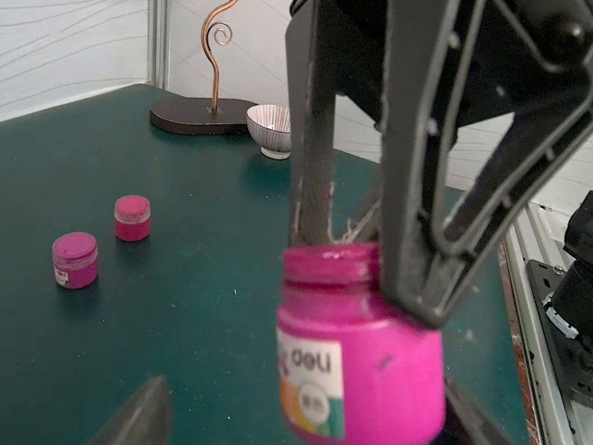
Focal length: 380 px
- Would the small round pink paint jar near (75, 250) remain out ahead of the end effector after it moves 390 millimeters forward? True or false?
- False
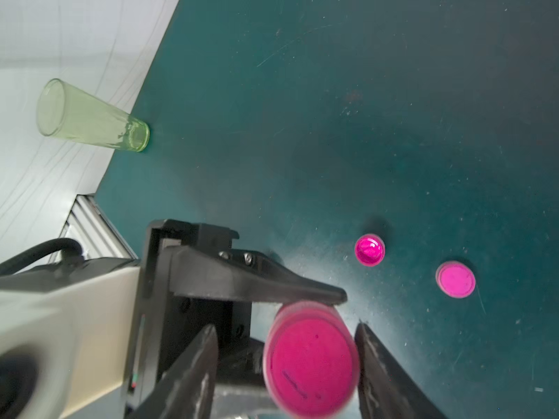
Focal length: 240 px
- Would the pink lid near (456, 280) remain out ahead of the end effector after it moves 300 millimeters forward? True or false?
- False
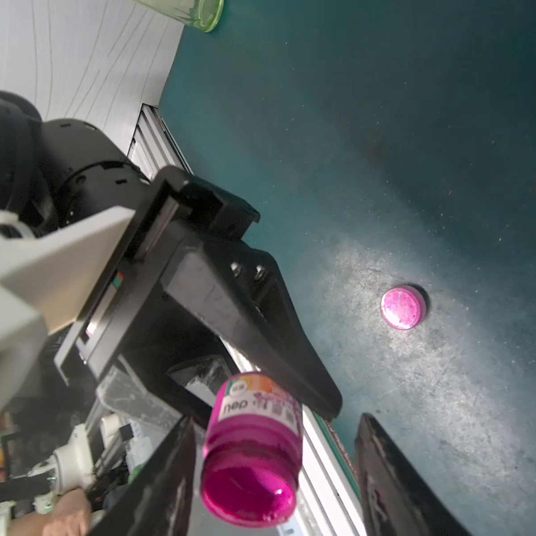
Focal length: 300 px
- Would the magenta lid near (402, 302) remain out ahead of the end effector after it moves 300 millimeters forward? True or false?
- False
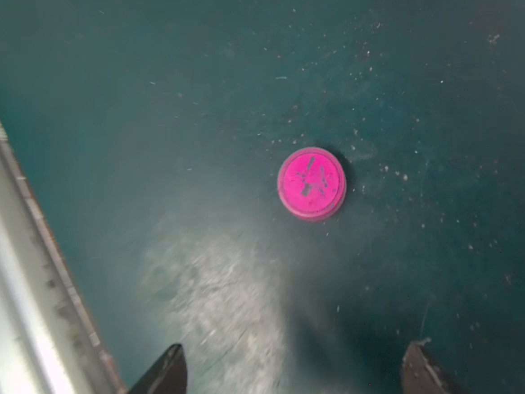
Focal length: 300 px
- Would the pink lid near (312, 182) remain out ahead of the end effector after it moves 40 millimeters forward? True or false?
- True
